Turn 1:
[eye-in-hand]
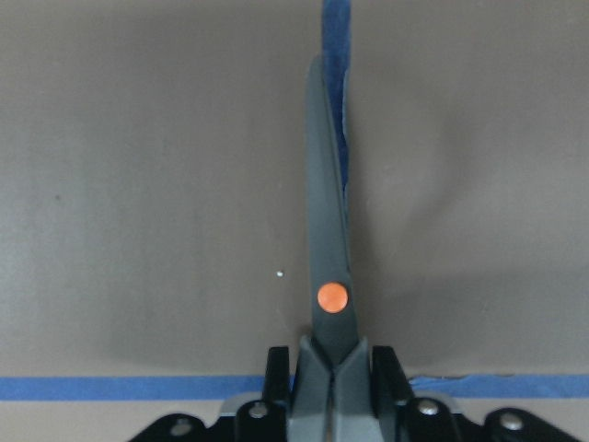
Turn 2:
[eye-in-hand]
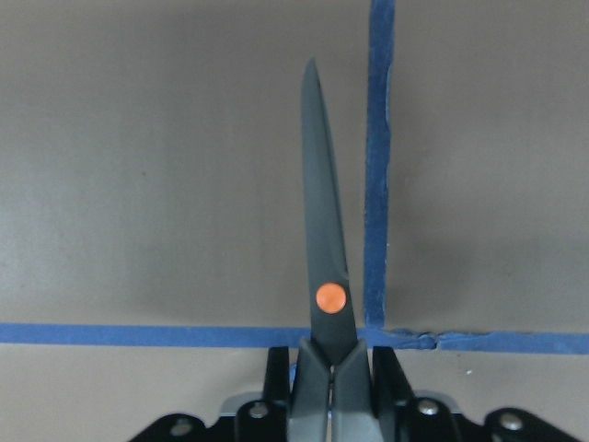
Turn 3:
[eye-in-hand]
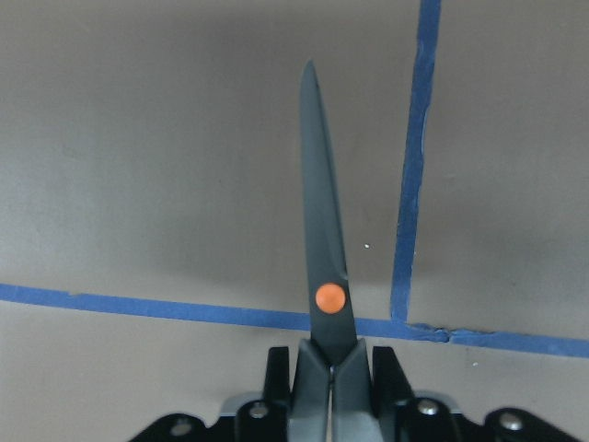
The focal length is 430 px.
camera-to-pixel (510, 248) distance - 8.9 inches.
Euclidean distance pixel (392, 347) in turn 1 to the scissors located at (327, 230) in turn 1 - 2.2 inches.
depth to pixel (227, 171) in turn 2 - 7.4 inches.
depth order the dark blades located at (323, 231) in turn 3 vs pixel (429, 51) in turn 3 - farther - Pixel (429, 51) in turn 3.
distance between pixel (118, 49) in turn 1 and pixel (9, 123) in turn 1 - 1.9 inches.
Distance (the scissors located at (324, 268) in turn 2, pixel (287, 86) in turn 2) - 3.4 inches.
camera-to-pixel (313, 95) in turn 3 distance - 8.4 inches.
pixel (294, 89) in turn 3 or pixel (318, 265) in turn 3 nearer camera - Pixel (318, 265) in turn 3.
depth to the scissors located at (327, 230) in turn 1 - 5.9 inches.
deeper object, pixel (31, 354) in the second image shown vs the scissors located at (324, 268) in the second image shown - Pixel (31, 354) in the second image shown.
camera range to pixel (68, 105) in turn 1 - 6.1 inches.
